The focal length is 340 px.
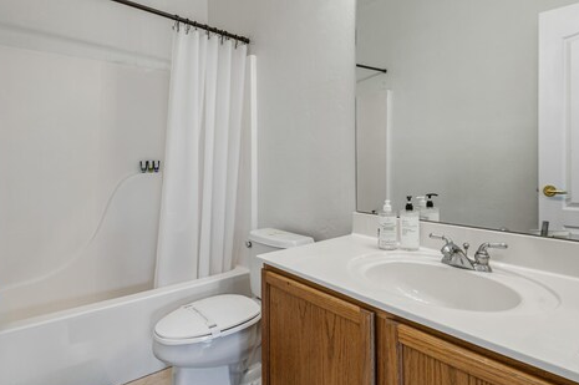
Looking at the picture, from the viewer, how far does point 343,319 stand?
2.89 feet

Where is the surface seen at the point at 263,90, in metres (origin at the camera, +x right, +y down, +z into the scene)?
(-0.15, -0.62, 2.04)

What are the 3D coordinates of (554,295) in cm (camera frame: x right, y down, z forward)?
(63, 24, 80)

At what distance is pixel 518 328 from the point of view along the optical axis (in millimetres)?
652

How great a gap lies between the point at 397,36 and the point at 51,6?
2019mm

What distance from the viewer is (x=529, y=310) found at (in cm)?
73

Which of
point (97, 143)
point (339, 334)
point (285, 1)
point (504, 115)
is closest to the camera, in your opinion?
point (339, 334)

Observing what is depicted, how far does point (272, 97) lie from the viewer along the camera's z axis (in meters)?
1.97

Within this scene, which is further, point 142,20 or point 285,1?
point 142,20

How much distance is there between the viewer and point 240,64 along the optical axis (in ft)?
6.76

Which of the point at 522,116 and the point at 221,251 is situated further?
the point at 221,251

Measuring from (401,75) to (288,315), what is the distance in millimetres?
992

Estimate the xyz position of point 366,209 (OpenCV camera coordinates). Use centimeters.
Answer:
(33, 7, 146)

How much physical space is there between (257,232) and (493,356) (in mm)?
1320

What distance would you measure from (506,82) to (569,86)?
0.58 feet

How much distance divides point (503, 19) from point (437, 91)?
0.30m

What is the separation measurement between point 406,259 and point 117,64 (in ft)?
7.02

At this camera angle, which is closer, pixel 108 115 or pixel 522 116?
pixel 522 116

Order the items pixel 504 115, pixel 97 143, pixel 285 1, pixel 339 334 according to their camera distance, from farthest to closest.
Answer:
pixel 97 143, pixel 285 1, pixel 504 115, pixel 339 334

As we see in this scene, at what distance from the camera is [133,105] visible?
91.1 inches

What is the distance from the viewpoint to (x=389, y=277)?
3.62 ft

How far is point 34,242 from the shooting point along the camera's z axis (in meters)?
2.08

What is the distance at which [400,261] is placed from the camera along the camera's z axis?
1.12 m
